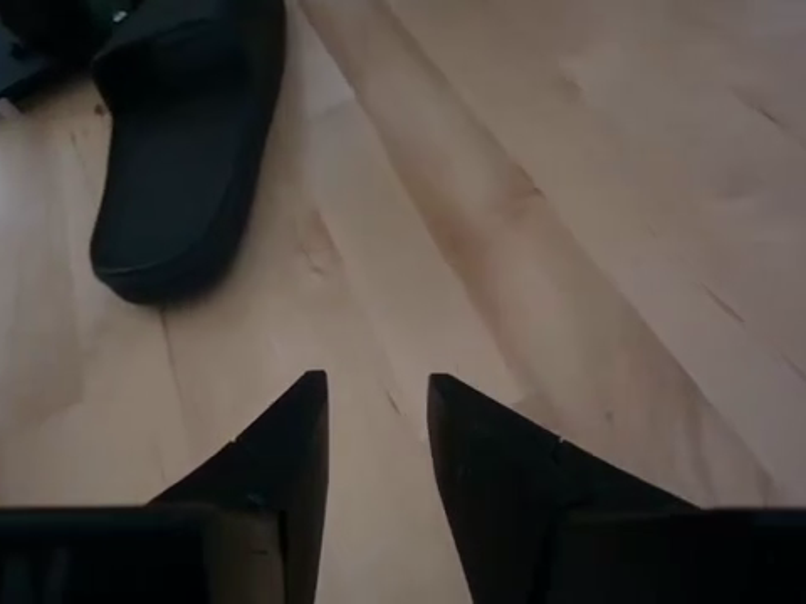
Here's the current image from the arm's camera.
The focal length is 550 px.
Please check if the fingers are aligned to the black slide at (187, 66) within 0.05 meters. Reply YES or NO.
NO
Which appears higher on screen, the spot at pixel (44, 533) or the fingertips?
the fingertips
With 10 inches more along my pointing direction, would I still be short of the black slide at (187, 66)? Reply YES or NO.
NO
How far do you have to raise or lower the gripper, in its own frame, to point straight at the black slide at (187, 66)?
0.077 meters up
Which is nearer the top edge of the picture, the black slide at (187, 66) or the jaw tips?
the black slide at (187, 66)
